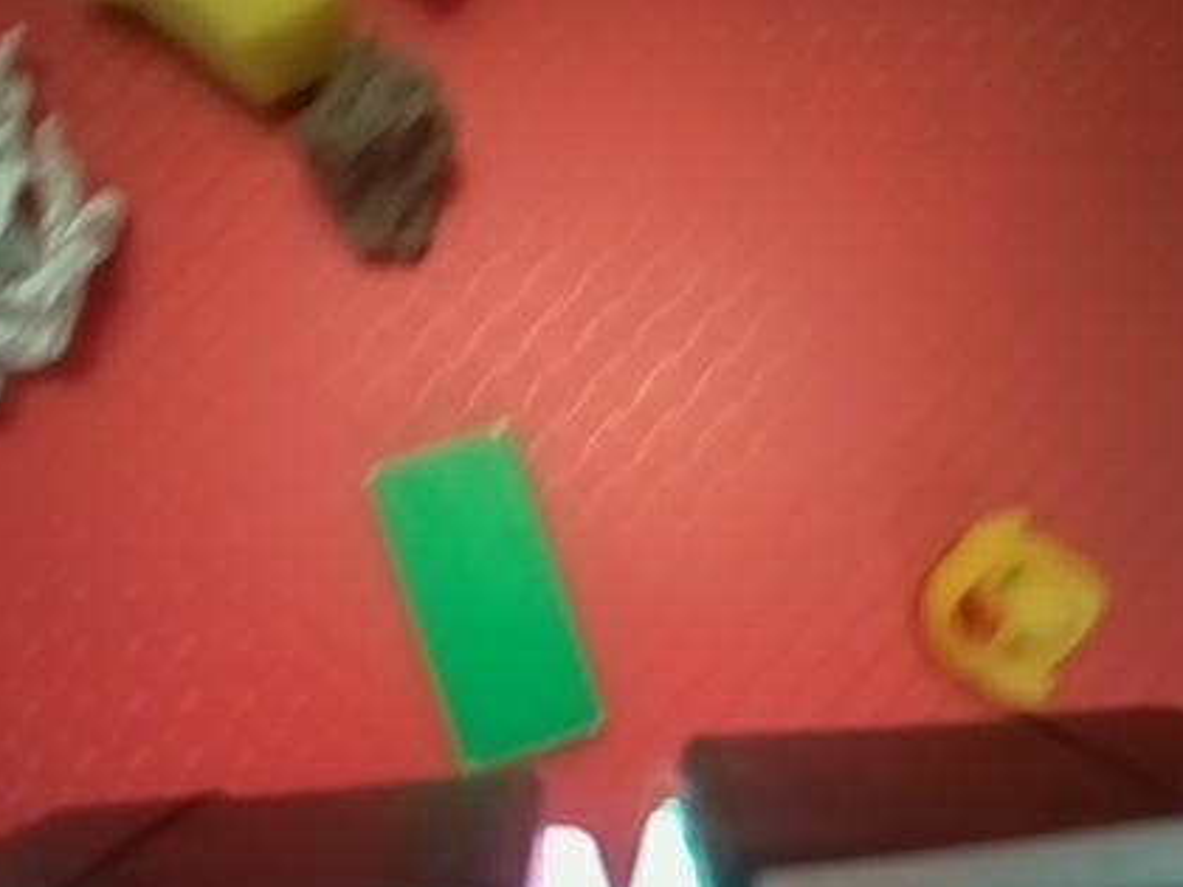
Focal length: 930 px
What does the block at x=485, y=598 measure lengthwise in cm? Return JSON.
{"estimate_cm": 6.3}
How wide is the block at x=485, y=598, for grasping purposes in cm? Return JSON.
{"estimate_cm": 3.0}
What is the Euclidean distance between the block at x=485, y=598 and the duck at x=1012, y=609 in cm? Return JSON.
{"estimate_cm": 10.6}
